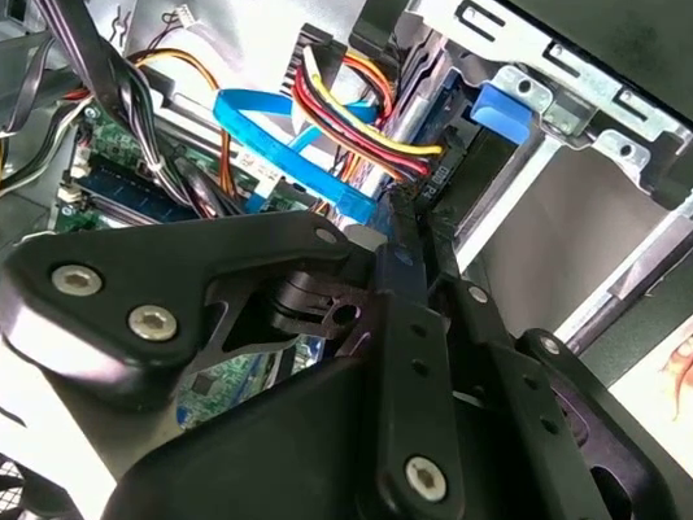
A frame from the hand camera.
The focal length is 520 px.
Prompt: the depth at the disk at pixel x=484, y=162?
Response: It's about 156 millimetres away.

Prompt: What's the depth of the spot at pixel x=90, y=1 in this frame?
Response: 232 millimetres.

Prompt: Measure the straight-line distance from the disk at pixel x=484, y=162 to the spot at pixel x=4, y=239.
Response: They're about 296 millimetres apart.

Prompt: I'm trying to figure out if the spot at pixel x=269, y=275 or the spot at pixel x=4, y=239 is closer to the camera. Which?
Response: The spot at pixel x=269, y=275, I think.

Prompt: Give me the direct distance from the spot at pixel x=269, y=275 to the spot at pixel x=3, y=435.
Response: My estimate is 48 millimetres.

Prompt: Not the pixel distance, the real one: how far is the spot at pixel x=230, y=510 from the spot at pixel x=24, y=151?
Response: The distance is about 337 millimetres.

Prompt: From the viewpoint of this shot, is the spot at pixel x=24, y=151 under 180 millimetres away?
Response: Nope

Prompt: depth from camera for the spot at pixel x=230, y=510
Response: Roughly 57 millimetres.

